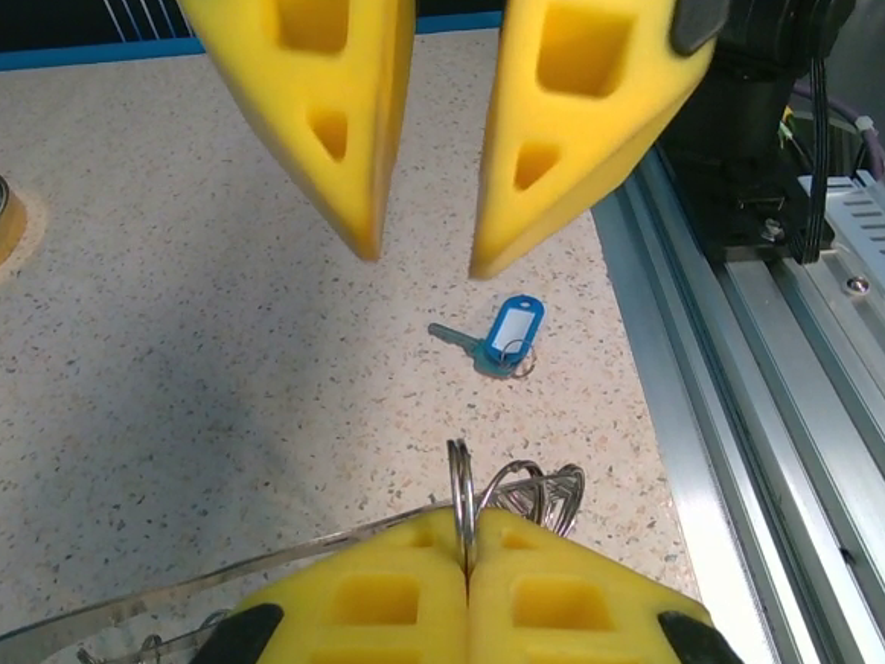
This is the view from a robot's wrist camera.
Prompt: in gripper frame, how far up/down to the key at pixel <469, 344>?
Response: 2.7 inches down

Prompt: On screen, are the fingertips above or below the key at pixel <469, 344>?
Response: below

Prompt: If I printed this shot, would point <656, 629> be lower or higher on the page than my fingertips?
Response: lower

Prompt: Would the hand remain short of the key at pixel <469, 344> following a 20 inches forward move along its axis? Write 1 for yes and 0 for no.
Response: 0

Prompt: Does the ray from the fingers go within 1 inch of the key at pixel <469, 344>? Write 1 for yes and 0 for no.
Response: 0

